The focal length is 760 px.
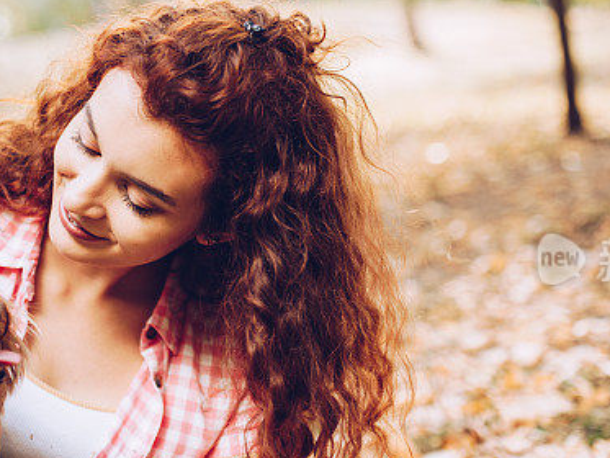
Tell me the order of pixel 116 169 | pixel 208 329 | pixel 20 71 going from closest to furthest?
pixel 116 169 → pixel 208 329 → pixel 20 71

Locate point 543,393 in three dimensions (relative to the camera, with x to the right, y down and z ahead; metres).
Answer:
(1.24, 0.86, 4.04)

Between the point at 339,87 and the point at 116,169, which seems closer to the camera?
the point at 116,169

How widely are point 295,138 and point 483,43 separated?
22.7m

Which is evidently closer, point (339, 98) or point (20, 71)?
point (339, 98)

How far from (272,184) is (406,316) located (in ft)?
2.10

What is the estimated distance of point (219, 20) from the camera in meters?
1.95

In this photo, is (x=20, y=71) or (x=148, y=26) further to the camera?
(x=20, y=71)

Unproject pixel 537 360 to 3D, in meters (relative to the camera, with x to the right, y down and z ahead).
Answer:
(1.32, 0.76, 4.41)

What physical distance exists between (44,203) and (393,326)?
3.63 feet

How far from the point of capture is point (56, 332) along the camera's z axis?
1.98 metres

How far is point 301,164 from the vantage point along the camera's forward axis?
206cm

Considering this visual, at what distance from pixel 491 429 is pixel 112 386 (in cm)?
238

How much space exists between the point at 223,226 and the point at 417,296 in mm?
3627

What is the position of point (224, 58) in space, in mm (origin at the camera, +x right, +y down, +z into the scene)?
(-202, -422, 1880)

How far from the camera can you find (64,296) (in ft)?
6.73

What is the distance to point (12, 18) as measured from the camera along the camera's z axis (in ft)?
162

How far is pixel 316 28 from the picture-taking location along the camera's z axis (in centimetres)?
216

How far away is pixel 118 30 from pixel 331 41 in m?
0.61

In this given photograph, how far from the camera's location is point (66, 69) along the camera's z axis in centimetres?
232

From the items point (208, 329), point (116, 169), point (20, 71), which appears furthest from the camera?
point (20, 71)

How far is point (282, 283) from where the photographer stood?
206 centimetres

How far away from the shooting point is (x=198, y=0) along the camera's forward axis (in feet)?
6.90
